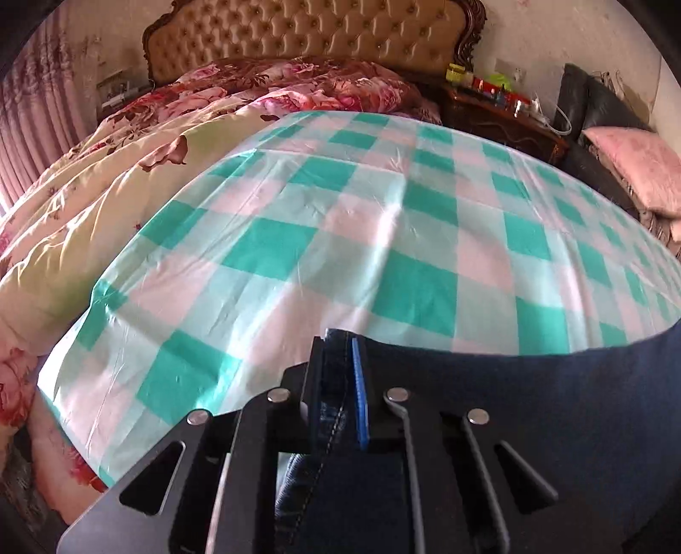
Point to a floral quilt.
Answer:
(98, 203)

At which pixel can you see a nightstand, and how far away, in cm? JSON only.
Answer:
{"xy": [503, 111], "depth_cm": 73.0}

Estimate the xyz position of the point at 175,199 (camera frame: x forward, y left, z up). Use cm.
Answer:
(23.6, 17.8, 8.8)

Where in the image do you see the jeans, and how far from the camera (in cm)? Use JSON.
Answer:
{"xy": [531, 384], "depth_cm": 12.3}

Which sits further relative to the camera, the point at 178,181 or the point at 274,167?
the point at 178,181

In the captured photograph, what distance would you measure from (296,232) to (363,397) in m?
0.150

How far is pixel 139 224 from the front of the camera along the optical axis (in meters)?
0.278

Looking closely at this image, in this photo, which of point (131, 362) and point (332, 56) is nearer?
point (131, 362)

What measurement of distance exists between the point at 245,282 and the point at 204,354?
0.057 metres

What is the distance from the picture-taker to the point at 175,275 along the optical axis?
171mm

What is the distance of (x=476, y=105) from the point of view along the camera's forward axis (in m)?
0.725

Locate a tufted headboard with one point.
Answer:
[315, 29]

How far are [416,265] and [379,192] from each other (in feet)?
0.305

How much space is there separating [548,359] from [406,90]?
992mm

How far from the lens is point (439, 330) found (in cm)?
15.8

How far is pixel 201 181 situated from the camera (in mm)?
256

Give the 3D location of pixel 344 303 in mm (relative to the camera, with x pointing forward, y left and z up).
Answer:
(166, -3, -14)

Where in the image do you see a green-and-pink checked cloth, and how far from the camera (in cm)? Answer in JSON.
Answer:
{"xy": [341, 220], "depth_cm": 21.4}

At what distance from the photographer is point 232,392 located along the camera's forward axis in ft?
0.411

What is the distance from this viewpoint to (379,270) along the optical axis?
184 mm

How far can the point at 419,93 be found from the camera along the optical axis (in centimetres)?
83.1

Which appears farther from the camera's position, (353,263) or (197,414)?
(353,263)
